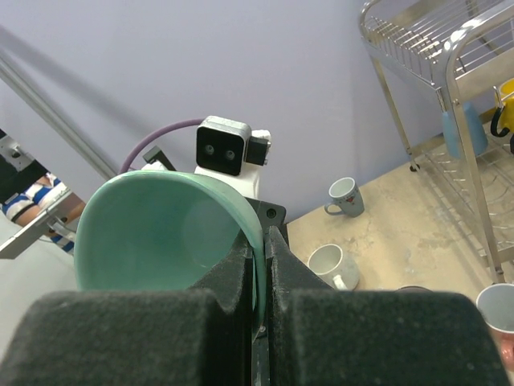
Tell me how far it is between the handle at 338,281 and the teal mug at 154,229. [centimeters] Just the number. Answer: 49.5
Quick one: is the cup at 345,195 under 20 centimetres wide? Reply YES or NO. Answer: YES
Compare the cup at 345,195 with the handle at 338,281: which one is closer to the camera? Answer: handle
